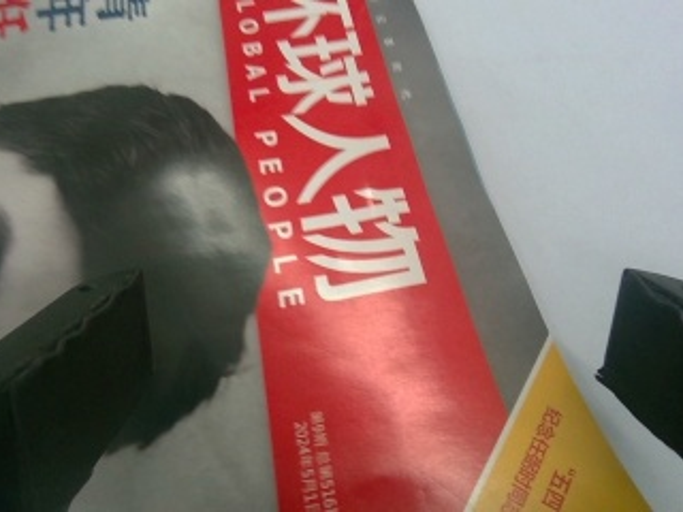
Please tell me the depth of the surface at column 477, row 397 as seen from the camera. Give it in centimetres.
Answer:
9.6
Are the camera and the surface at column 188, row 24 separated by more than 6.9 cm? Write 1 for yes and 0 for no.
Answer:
1
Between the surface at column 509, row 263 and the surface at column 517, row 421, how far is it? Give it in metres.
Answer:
0.044
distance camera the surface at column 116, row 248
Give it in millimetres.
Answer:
115
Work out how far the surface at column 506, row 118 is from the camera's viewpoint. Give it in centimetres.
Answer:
14.1
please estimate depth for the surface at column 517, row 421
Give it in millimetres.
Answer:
88
